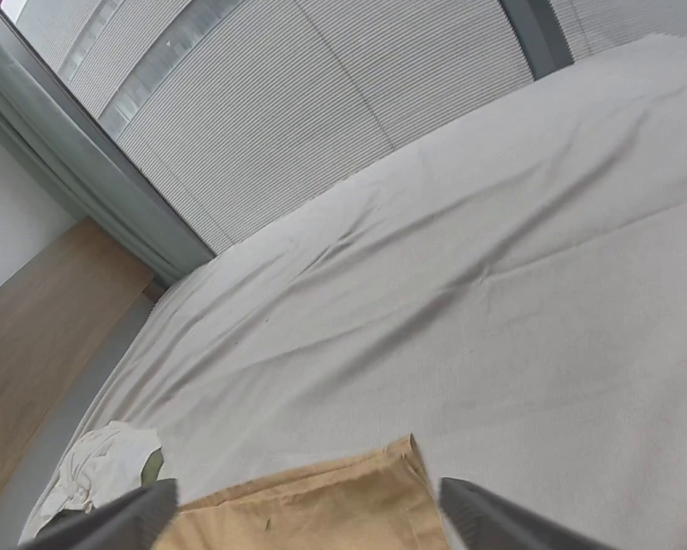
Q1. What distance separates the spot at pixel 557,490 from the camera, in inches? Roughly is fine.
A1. About 6 in

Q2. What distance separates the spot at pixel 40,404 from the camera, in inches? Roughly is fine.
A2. About 25 in

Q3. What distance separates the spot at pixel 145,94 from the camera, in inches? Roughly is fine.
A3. About 37 in

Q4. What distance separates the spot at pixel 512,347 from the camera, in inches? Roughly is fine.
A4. About 9 in

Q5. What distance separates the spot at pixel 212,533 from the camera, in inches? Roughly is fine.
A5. About 9 in

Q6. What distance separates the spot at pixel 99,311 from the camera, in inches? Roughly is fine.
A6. About 37 in

